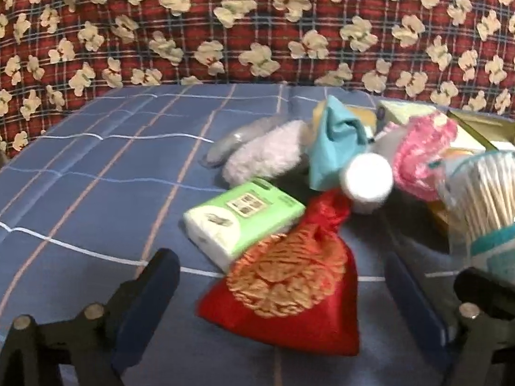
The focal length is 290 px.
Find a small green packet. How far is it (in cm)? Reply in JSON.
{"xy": [254, 210], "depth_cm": 18.3}
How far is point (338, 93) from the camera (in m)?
0.527
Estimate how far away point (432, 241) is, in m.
0.202
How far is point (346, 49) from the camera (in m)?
0.511
